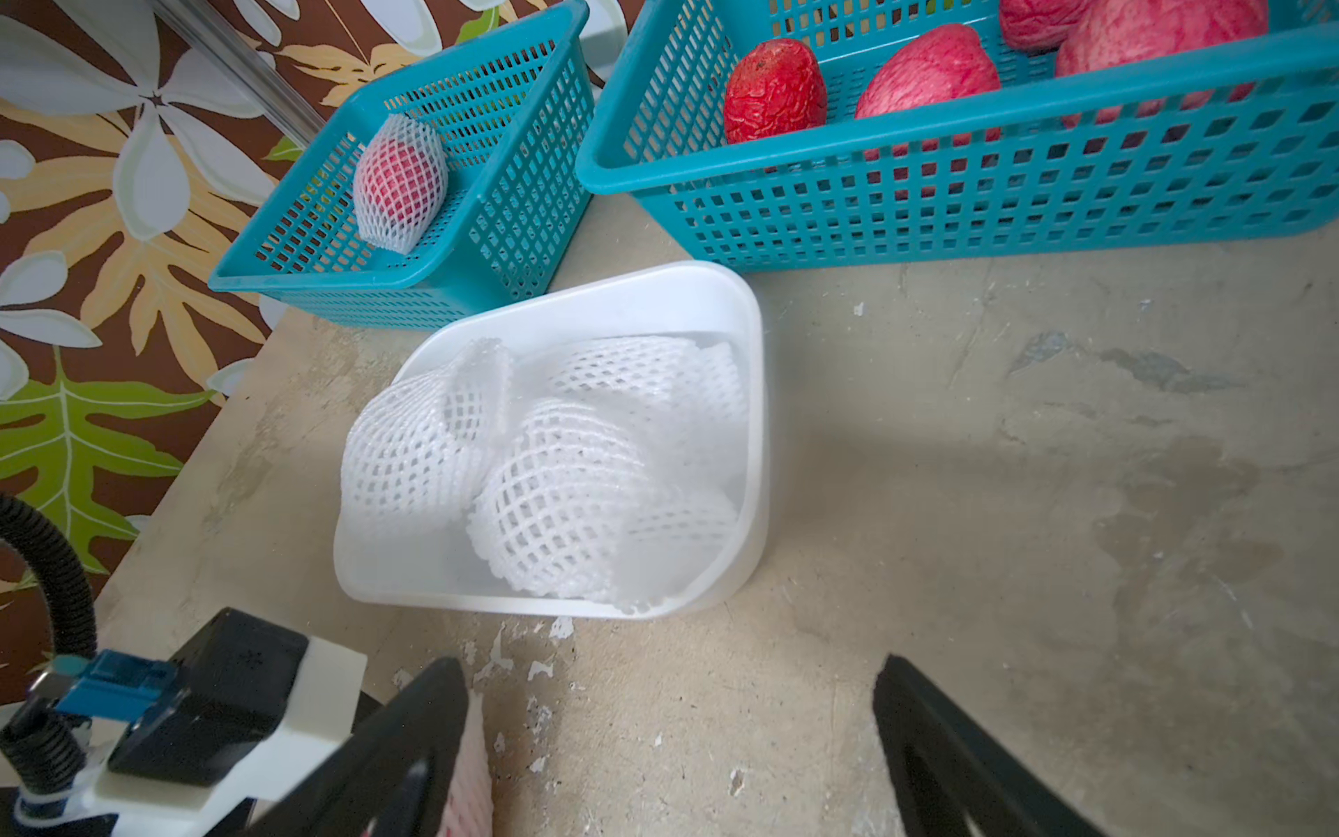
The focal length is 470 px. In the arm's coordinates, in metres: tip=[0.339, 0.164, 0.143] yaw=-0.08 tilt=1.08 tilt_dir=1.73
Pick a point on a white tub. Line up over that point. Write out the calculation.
White tub: pixel (653, 289)
Spot straight below the gripper: (793, 713)
Error right in the image ≈ -0.037 m
Error up in the image ≈ 0.183 m
Image right, in the arm's axes = (cos(yaw), sin(yaw)) = (cos(-0.08), sin(-0.08)) = (0.997, -0.080)
Image up, in the arm's axes = (-sin(yaw), cos(yaw)) = (0.080, 0.997)
Move = error right × image right + error up × image up = -0.037 × (0.997, -0.080) + 0.183 × (0.080, 0.997) = (-0.022, 0.185) m
New position = tip + move = (0.339, 0.164) + (-0.022, 0.185) = (0.317, 0.349) m
Distance to move = √((-0.022)² + 0.185²) = 0.186 m
Lined up already (within 0.02 m)? 0.186 ≥ 0.02, so no
